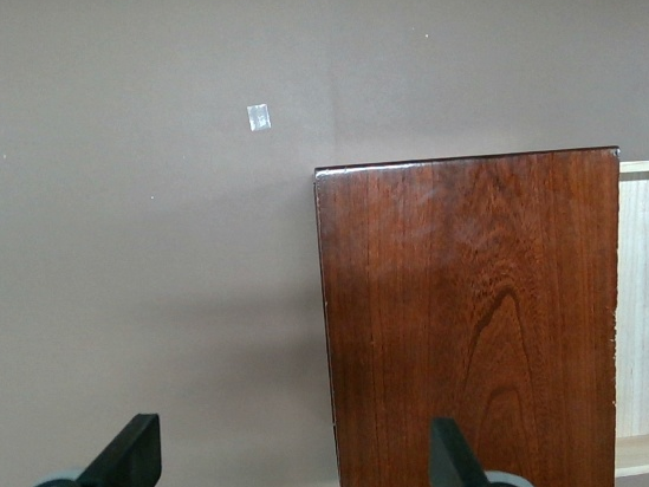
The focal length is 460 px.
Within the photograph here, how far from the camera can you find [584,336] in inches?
15.71

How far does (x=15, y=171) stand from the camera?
560 millimetres

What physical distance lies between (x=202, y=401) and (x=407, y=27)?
54.4 centimetres

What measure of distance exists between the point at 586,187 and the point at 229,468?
55.3 centimetres

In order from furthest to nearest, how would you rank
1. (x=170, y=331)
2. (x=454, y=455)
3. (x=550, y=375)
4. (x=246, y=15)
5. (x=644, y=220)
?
(x=170, y=331)
(x=246, y=15)
(x=644, y=220)
(x=550, y=375)
(x=454, y=455)

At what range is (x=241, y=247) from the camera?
0.58m

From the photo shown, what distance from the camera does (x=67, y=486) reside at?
4.25 inches

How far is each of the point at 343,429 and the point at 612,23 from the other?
23.03 inches

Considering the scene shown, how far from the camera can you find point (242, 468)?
62.0 cm

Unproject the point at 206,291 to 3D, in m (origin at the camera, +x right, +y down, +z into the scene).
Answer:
(-0.152, 0.062, 0.589)

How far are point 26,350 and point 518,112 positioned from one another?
0.70m

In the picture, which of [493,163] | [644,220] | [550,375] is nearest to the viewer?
[493,163]

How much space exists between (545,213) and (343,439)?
261 millimetres

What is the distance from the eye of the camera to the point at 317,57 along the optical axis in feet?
1.84

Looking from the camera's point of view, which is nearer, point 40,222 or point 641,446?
point 641,446

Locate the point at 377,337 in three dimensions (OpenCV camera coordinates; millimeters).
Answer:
(45, 80, 390)

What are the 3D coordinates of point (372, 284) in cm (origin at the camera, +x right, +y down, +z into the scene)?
(4.1, 3.4, 38.4)

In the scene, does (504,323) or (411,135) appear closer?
(504,323)

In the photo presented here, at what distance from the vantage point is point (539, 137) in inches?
23.10

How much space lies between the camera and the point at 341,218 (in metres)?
0.38

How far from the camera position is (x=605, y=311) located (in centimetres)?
39.7

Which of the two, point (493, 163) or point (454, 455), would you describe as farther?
point (493, 163)

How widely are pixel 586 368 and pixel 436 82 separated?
367mm
